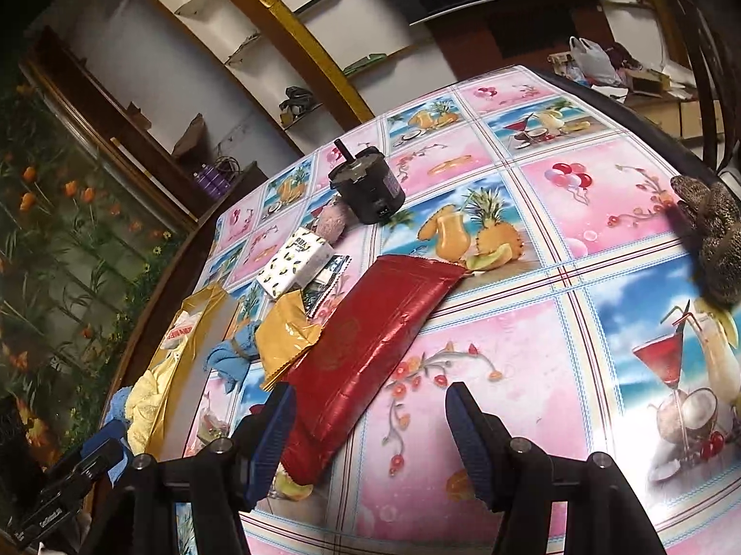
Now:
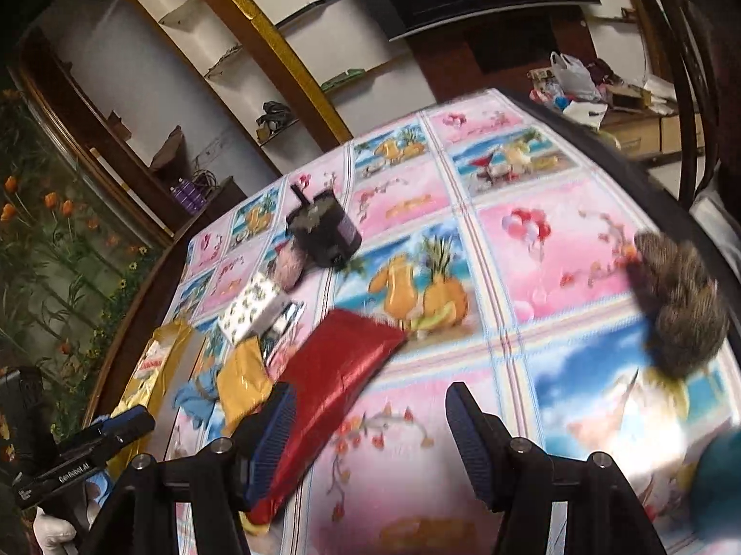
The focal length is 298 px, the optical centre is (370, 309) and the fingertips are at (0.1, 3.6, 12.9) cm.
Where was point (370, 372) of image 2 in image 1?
[431, 307]
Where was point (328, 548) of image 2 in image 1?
[383, 506]
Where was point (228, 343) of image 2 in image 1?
[267, 299]
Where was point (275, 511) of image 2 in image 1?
[322, 467]
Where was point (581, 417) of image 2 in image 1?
[645, 342]
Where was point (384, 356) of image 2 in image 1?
[443, 292]
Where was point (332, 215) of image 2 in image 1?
[377, 170]
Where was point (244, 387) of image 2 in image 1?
[290, 334]
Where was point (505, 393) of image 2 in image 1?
[570, 322]
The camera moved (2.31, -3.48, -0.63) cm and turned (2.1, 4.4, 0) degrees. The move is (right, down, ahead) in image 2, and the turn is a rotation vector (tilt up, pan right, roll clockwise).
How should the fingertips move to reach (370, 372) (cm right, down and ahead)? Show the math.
Same point in image 1: (431, 307)
Lens distortion: small
Without the rotation = (431, 307) rotated by (-2.1, -4.4, 0) degrees = (407, 318)
Shift in y = 318 − 372 = -54 px
Pixels from centre = 318 − 309 = 9 px
Depth = (focal length × move down − pixels from centre × move ahead) ÷ shift = (298 × (-3.48) − 9 × (-0.63)) ÷ (-54) = (-1037.04 − (-5.67)) ÷ (-54) = -1031.37 ÷ (-54) = 19.1 cm
Right of the camera = (x − centre x) × depth ÷ focal length = (370 − 370) × 19.1 ÷ 298 = 0.0 cm
Down from the camera = (y − centre y) × depth ÷ focal length = (372 − 309) × 19.1 ÷ 298 = 4.0 cm
From the fingertips = (right, down, depth) − fingertips = (0.0, 4.0, 19.1) − (0.1, 3.6, 12.9) = (-0.1, 0.4, 6.2) cm
Would closing now pinch that exact spot? no
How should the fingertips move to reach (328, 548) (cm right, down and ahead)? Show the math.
Same point in image 1: (383, 506)
Lens distortion: too large to triangulate
Depth ≈ 13.7 cm
Right of the camera ≈ -2.6 cm
Down from the camera ≈ 14.5 cm
From the fingertips = (right, down, depth) − fingertips = (-2.6, 14.5, 13.7) − (0.1, 3.6, 12.9) = (-2.7, 10.9, 0.8) cm
Would closing now pinch that exact spot? no
